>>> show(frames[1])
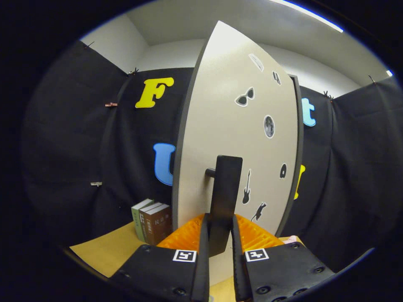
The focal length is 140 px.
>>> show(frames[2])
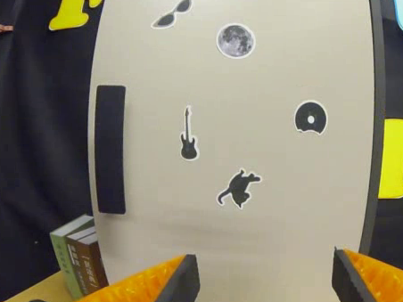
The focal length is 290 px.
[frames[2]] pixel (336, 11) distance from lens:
31 cm.
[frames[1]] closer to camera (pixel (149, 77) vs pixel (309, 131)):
Pixel (309, 131).
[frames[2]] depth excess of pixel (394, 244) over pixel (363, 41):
51 cm.
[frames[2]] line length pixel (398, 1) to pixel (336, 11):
76 cm.
